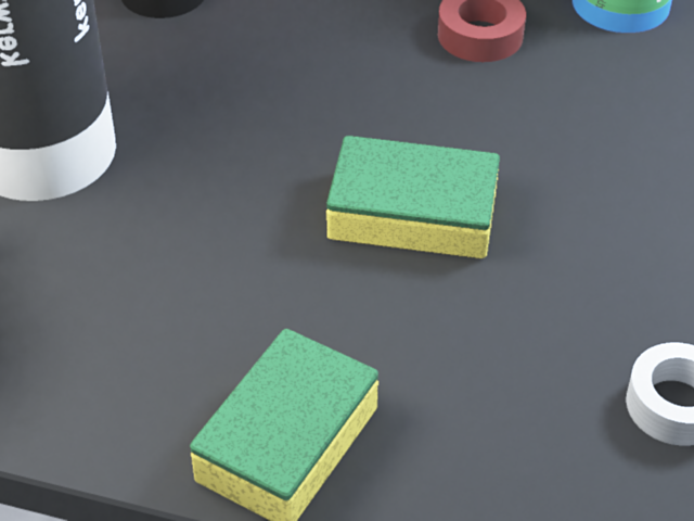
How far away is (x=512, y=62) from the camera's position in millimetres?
887

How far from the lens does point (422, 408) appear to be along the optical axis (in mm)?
694

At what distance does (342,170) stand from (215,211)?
7.9 cm

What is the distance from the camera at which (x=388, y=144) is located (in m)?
0.788

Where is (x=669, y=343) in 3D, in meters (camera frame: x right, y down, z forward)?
(0.166, 0.043, 0.700)

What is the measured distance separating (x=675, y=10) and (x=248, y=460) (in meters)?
0.477

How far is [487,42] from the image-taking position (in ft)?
2.873

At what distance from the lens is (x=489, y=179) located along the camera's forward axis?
0.769 metres

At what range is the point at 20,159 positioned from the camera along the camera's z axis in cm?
77.2

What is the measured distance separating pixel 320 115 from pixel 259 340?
185mm

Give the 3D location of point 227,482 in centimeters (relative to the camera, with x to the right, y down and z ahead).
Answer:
(-5.7, 10.5, 64.4)

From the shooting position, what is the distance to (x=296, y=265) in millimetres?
762

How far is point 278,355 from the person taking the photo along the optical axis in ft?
2.225
